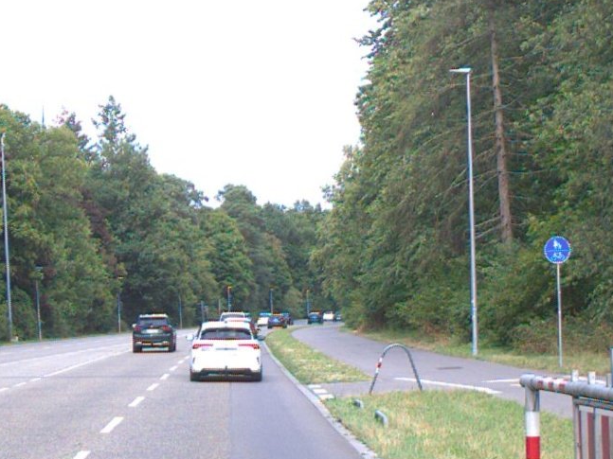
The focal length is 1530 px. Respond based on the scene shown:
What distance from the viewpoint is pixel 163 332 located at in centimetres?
6574

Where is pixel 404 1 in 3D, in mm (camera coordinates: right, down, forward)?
(4536, -10192, 72832)

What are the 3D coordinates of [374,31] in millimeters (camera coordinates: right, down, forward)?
(3258, -9086, 74800)

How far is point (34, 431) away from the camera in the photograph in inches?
846

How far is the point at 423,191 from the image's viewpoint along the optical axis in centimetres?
7021

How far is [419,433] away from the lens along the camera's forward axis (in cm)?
1985

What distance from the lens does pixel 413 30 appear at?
236ft

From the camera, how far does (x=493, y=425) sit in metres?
20.5

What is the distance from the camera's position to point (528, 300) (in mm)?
45889

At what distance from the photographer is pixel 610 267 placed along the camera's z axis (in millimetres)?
37899

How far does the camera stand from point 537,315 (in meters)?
44.9

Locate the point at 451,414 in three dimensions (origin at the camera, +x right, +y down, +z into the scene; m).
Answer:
(2.17, 2.65, 22.94)
